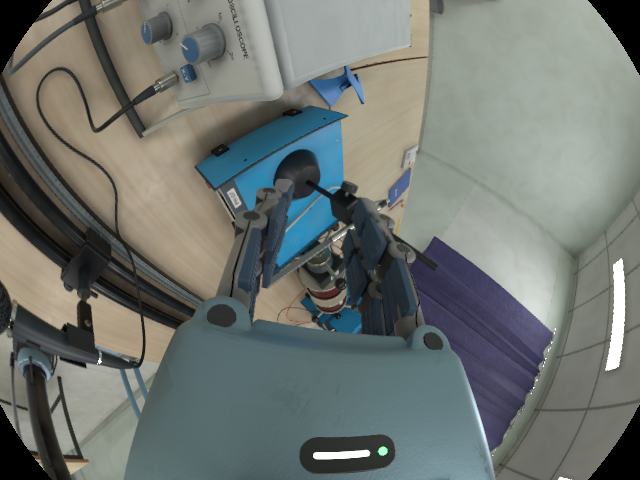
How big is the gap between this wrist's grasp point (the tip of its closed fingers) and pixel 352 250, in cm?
2.7

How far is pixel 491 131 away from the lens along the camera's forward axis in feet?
6.27

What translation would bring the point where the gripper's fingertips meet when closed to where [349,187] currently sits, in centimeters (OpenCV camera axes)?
(4.1, -6.6, 14.6)

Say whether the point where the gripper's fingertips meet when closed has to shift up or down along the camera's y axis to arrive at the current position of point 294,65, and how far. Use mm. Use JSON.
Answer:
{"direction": "up", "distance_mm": 109}

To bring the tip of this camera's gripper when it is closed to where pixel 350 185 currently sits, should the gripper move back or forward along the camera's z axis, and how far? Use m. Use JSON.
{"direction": "forward", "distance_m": 0.144}

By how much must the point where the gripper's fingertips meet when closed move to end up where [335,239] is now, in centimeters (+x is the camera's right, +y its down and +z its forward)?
(2.2, 0.6, 14.9)

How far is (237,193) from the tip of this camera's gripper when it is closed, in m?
0.21

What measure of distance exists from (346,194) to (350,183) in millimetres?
17

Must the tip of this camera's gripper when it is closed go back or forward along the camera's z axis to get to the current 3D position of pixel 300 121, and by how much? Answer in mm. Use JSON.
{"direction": "forward", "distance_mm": 215}

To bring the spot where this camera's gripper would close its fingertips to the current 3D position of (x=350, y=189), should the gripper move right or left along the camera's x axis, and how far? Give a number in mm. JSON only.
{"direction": "right", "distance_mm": 43}

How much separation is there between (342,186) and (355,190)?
0.02 meters

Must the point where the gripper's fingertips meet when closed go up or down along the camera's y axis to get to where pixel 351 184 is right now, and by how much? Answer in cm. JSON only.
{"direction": "up", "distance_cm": 7.2}

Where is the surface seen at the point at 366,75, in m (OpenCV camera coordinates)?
(0.130, -0.460, 0.475)

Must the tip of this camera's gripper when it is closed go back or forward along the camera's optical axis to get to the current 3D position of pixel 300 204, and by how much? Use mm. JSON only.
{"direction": "forward", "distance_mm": 288}

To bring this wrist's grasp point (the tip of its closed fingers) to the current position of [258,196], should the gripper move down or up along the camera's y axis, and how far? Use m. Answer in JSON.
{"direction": "up", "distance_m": 0.017}

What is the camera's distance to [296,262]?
271mm

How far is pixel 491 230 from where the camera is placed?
2124 mm

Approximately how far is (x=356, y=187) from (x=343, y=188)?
0.73 inches

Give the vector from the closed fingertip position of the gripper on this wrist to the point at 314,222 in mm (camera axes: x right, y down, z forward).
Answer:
(-13, -34, 362)

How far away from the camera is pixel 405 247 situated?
0.10 m
